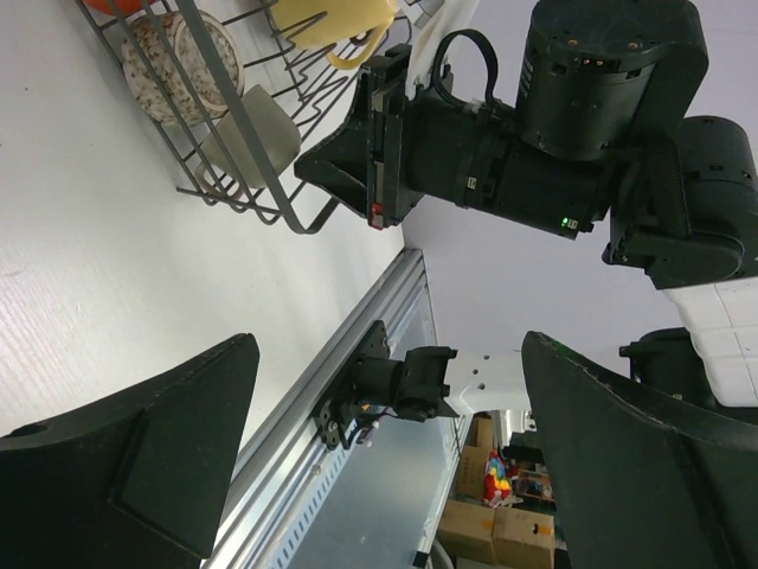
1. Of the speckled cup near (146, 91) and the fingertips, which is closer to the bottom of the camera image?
The fingertips.
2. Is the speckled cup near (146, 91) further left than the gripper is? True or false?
True.
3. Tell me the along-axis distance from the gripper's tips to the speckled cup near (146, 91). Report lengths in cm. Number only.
20.4
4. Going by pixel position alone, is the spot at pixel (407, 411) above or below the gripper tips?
Below.
